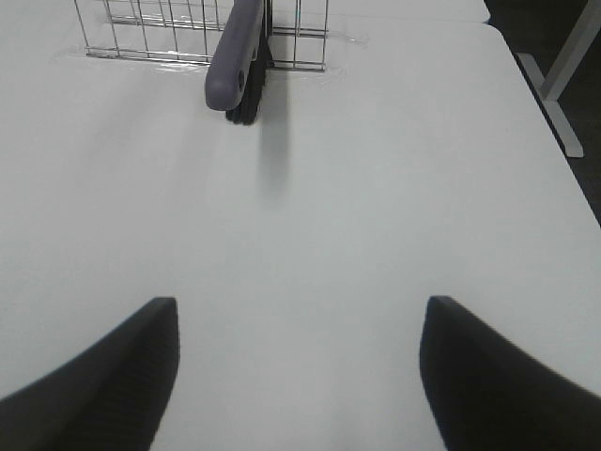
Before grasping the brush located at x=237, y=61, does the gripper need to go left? yes
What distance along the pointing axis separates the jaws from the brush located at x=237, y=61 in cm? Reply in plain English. Ignoring sideways offset, the brush located at x=237, y=61 is ahead of the fingertips along the tool axis by 28.4 cm.
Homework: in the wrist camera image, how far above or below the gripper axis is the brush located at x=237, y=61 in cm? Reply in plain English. In the gripper's frame, the brush located at x=237, y=61 sits relative to its pointing line, up or down, at 4.9 cm up.
